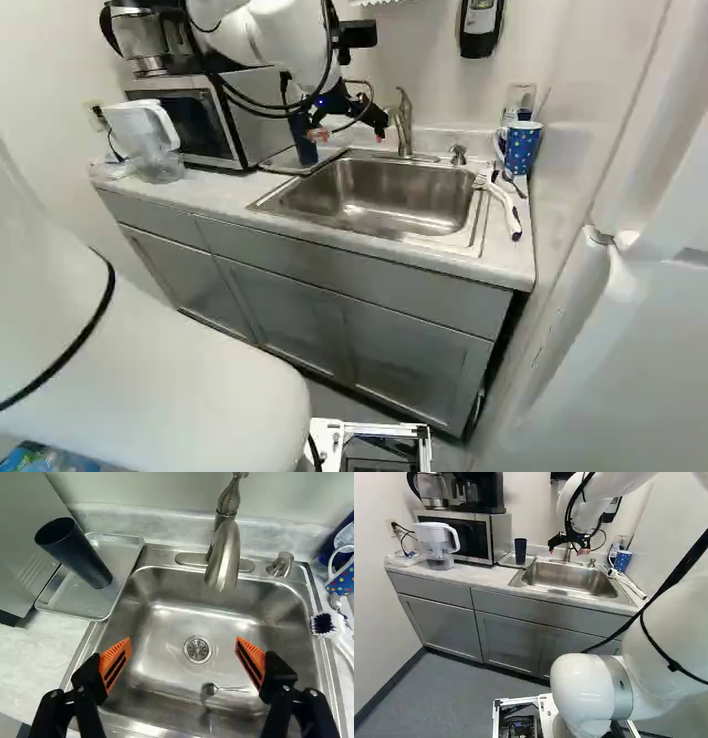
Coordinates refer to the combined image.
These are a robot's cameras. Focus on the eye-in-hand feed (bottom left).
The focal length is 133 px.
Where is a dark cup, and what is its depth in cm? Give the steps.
Pixel: (77, 554)
Endpoints: (67, 566), (87, 540)
Size in the image = √((87 - 67)² + (566 - 540)²) = 33 px
Physical size ≈ 7.8 cm
Depth = focal length · physical size / size in the image = 133 · 7.8 / 33 = 31.4 cm
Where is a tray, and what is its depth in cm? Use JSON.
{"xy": [77, 599], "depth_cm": 39.2}
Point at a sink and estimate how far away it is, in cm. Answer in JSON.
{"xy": [158, 644], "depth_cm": 54.4}
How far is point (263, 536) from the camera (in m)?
0.416
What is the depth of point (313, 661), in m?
0.313
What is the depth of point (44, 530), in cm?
28.0
